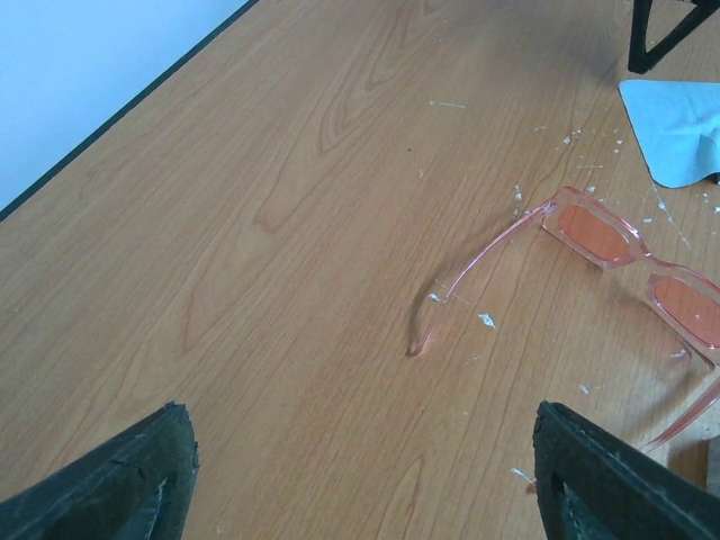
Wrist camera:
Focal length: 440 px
further back: the point at <126, 275> or the point at <396, 149>: The point at <396, 149>.
the cloth at <675, 128> z distance from camera: 38cm.
lens-to-point at <404, 239> distance: 33cm.
point-to-point distance the cloth at <675, 128>–the point at <350, 304>: 33cm.
the point at <687, 330> depth from viewpoint: 28cm.
